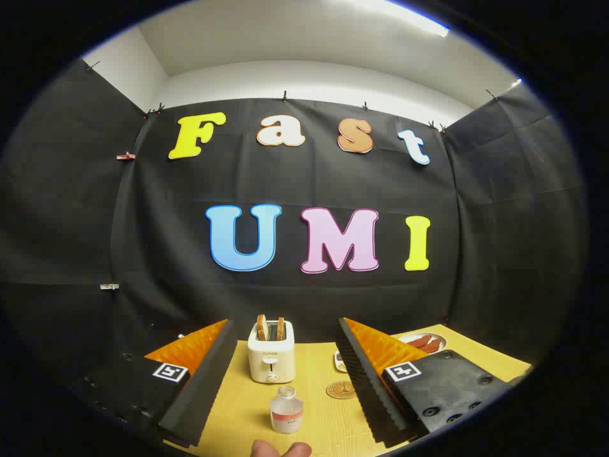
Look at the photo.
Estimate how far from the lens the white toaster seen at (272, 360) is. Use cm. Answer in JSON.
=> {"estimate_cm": 38.2}
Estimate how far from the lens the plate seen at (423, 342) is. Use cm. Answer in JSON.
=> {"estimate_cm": 56.2}
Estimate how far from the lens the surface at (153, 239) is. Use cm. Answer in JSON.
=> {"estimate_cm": 72.1}
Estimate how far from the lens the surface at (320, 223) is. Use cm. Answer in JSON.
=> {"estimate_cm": 84.1}
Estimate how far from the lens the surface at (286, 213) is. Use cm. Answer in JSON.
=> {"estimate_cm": 83.2}
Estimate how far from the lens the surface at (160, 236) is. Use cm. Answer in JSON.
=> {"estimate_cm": 72.8}
